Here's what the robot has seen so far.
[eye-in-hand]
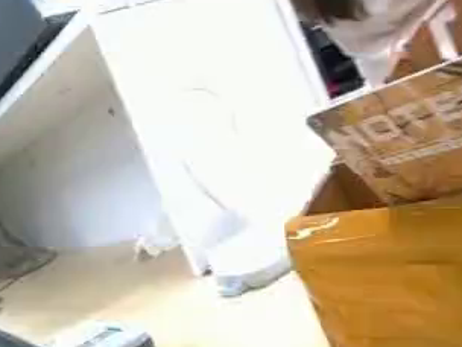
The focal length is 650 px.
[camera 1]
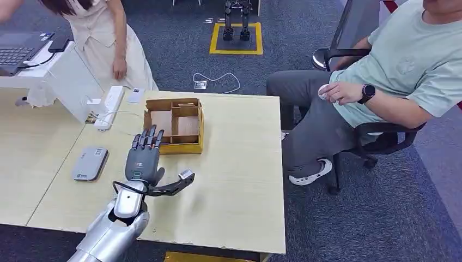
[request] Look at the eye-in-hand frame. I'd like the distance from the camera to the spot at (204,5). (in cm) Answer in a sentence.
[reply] The spot at (204,5) has a depth from the camera of 57.0 cm.
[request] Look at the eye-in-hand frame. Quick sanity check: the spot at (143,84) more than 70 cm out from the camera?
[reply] No
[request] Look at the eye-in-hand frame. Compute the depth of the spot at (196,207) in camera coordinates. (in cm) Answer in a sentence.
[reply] The image puts the spot at (196,207) at a depth of 53.5 cm.
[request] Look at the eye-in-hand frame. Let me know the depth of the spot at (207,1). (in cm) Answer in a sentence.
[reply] The z-distance from the camera to the spot at (207,1) is 57.2 cm.
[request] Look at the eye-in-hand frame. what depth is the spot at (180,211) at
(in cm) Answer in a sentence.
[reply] In camera coordinates, the spot at (180,211) has a depth of 52.9 cm.
